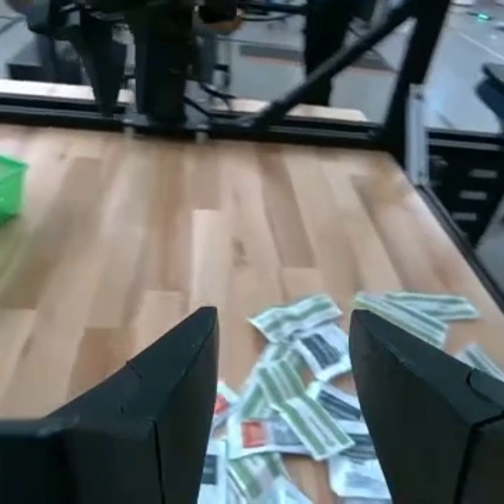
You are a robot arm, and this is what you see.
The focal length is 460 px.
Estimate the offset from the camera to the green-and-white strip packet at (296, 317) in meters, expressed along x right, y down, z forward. [0.042, 0.057, 0.419]
